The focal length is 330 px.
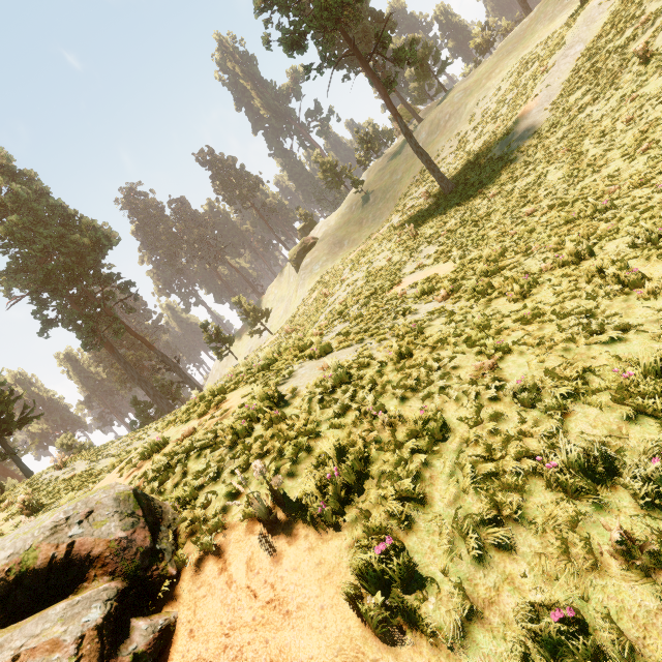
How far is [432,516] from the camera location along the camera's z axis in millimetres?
3625

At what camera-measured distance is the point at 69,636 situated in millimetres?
2932

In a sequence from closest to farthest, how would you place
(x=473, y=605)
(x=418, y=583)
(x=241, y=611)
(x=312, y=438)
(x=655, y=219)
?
(x=473, y=605) → (x=418, y=583) → (x=241, y=611) → (x=312, y=438) → (x=655, y=219)

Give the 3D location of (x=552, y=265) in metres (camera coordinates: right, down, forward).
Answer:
(5.38, -1.59, 8.02)

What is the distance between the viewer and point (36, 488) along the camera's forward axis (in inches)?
564

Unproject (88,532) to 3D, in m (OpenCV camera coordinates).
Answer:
(-2.66, 2.20, 3.63)

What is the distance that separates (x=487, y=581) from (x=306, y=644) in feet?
5.77

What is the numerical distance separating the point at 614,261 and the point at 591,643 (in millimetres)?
6905

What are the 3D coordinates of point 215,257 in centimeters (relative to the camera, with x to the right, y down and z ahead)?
(-2757, -1768, 7912)

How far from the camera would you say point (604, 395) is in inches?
164

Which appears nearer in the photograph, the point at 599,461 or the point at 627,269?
the point at 599,461

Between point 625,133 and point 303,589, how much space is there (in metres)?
17.1

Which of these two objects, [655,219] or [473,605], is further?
[655,219]

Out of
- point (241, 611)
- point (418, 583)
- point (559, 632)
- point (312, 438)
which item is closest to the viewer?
point (559, 632)

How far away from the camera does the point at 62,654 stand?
2.85m

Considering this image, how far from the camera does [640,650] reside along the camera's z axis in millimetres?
2447

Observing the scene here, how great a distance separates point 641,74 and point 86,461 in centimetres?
3064

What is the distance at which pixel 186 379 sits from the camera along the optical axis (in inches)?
1506

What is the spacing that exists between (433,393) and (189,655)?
4.17m

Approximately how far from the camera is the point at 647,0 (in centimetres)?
1554

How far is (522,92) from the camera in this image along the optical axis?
21906 millimetres

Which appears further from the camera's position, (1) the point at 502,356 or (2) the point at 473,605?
(1) the point at 502,356

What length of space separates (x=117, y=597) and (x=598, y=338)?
22.5ft
